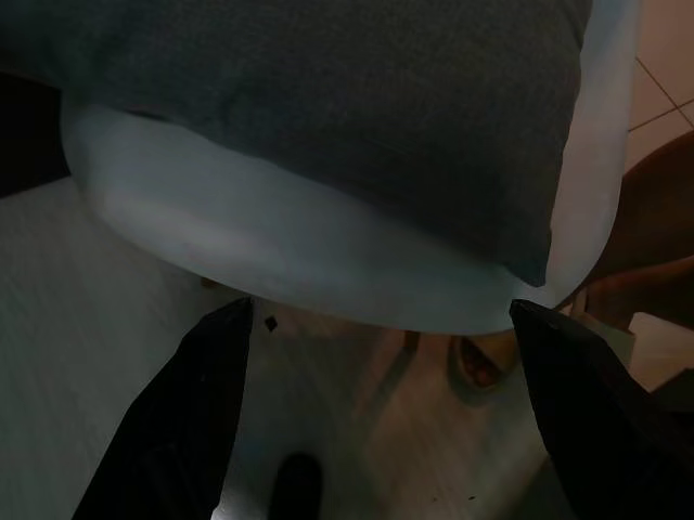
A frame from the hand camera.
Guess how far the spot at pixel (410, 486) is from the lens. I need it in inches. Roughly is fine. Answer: 25 in
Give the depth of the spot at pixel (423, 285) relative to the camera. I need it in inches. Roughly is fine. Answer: 12 in
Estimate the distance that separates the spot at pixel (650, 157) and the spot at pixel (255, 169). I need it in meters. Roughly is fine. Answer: 0.40 m
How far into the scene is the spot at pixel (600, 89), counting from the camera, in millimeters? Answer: 340 mm
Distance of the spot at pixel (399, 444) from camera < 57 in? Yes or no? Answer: yes
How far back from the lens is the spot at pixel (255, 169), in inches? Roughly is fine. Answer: 13 in
